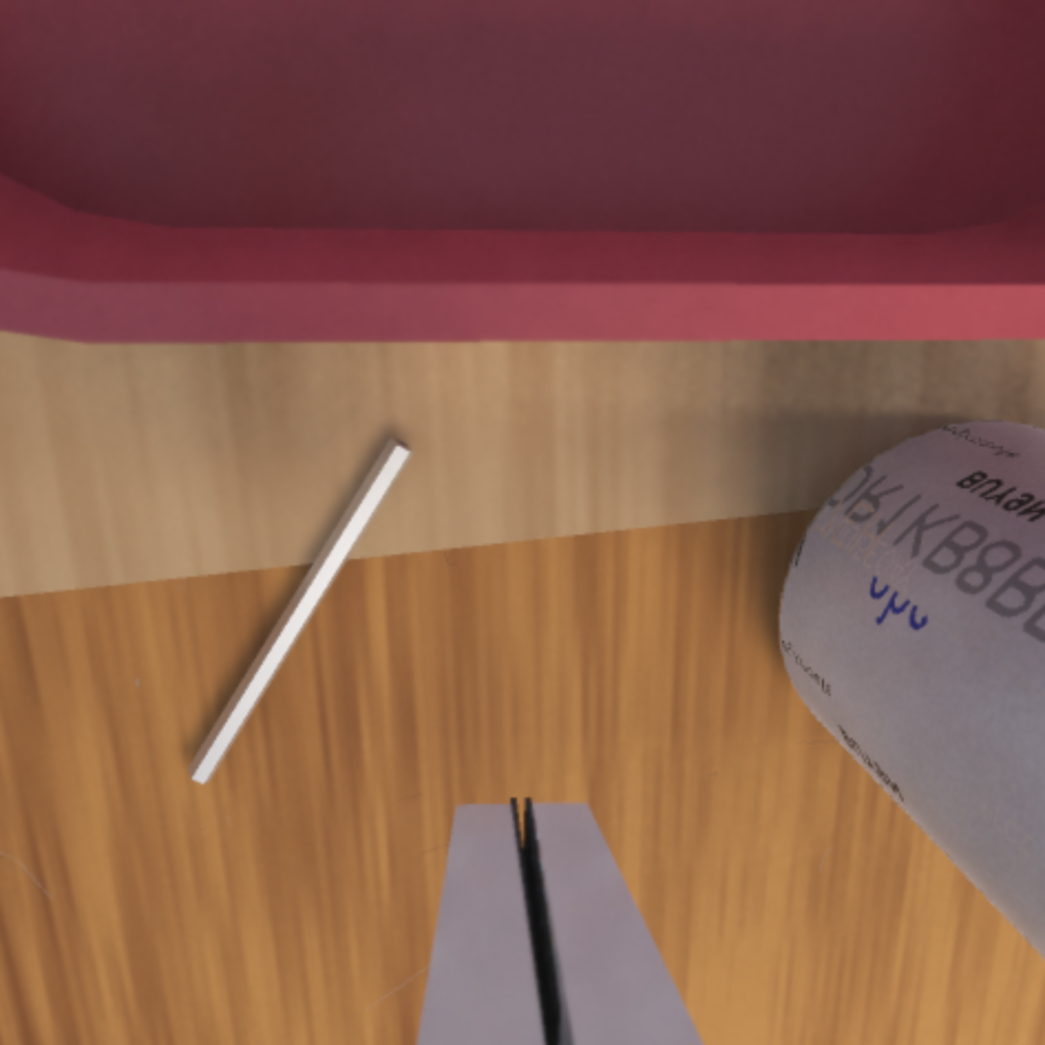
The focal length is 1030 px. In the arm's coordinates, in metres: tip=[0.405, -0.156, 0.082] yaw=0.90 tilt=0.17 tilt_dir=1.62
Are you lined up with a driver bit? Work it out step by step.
Driver bit: at (301, 608)
Spot straight below the gripper: (441, 607)
Gap right in the image ≈ -0.025 m
Gap up in the image ≈ 0.004 m
Image right, in the arm's axes = (cos(yaw), sin(yaw)) = (cos(0.90), sin(0.90)) = (0.622, 0.783)
Image up, in the arm's axes = (-sin(yaw), cos(yaw)) = (-0.783, 0.622)
Move = gap right · image right + gap up · image up = -0.025 · (0.622, 0.783) + 0.004 · (-0.783, 0.622) = (-0.019, -0.017) m
New position = tip + move = (0.405, -0.156) + (-0.019, -0.017) = (0.386, -0.173) m
Length of the move = √((-0.019)² + (-0.017)²) = 0.025 m
Lined up (within 0.02 m)? 0.025 ≥ 0.02, so no
